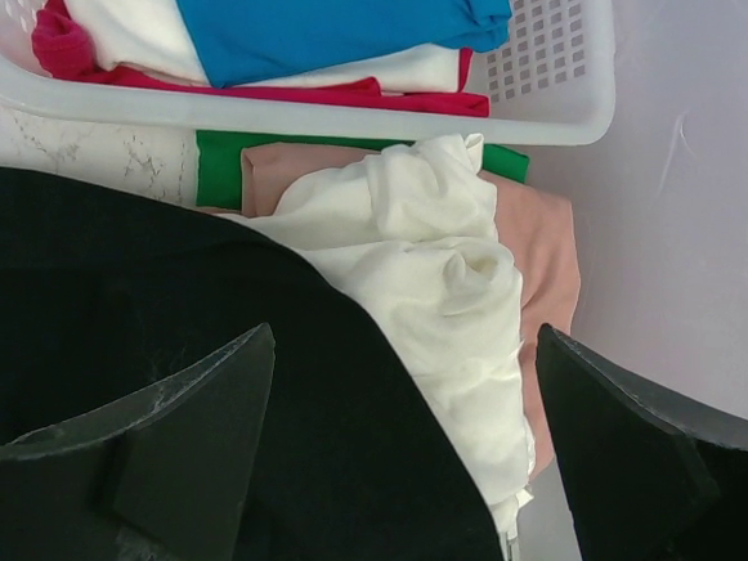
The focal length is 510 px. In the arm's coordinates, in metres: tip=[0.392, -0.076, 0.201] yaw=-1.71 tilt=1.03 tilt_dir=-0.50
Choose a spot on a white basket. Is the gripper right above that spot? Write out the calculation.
White basket: pixel (547, 81)
Going straight down, the gripper lands at: (305, 327)
Offset right in the image ≈ 0.190 m
Offset up in the image ≈ 0.167 m
Image right, in the arm's axes = (cos(yaw), sin(yaw)) = (cos(-1.71), sin(-1.71)) = (-0.139, -0.990)
Image up, in the arm's axes = (-sin(yaw), cos(yaw)) = (0.990, -0.139)
Move = offset right × image right + offset up × image up = 0.190 × (-0.139, -0.990) + 0.167 × (0.990, -0.139) = (0.139, -0.211) m
New position = tip + move = (0.392, -0.076) + (0.139, -0.211) = (0.531, -0.287) m
Length of the move = √(0.139² + (-0.211)²) = 0.253 m
Lined up (within 0.02 m)? 0.253 ≥ 0.02, so no
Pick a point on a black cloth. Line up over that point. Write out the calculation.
Black cloth: pixel (362, 489)
Going straight down, the gripper lands at: (305, 327)
Offset right in the image ≈ 0.031 m
Offset up in the image ≈ -0.080 m
Image right, in the arm's axes = (cos(yaw), sin(yaw)) = (cos(-1.71), sin(-1.71)) = (-0.139, -0.990)
Image up, in the arm's axes = (-sin(yaw), cos(yaw)) = (0.990, -0.139)
Move = offset right × image right + offset up × image up = 0.031 × (-0.139, -0.990) + (-0.080) × (0.990, -0.139) = (-0.084, -0.020) m
New position = tip + move = (0.392, -0.076) + (-0.084, -0.020) = (0.308, -0.096) m
Length of the move = √((-0.084)² + (-0.020)²) = 0.086 m
Lined up to begin with (within 0.02 m)? 0.086 ≥ 0.02, so no
